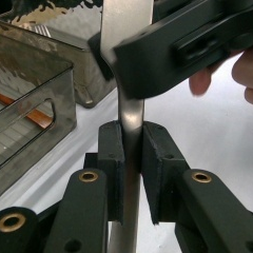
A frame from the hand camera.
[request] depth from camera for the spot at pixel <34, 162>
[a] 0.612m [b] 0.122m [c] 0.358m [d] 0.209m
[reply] [d] 0.209m
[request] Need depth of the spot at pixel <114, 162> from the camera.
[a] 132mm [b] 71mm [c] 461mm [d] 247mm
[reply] [b] 71mm
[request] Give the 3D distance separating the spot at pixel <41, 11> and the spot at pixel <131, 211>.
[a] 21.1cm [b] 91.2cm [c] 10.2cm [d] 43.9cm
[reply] [d] 43.9cm
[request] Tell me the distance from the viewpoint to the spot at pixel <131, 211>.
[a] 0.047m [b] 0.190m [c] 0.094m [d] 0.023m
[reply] [c] 0.094m
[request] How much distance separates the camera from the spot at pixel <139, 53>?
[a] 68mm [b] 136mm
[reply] [a] 68mm
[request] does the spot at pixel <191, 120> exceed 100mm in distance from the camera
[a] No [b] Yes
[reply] [b] Yes
